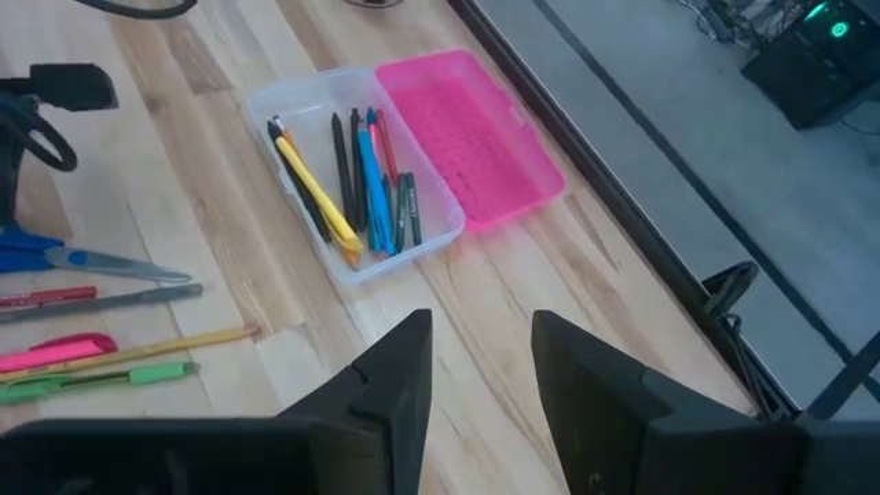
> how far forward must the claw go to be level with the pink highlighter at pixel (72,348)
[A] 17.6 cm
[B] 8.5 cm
A
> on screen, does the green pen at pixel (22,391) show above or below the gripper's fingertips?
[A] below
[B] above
A
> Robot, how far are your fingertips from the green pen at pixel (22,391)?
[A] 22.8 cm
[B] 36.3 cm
B
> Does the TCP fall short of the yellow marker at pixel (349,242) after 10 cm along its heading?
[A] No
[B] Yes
B
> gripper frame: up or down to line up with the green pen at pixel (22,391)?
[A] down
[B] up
A
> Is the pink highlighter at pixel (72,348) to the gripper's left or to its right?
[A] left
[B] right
A
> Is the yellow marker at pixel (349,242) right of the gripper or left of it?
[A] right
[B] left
B
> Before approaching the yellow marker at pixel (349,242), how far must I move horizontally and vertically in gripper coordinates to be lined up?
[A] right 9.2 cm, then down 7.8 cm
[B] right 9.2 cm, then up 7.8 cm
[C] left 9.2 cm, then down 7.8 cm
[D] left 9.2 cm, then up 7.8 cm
C
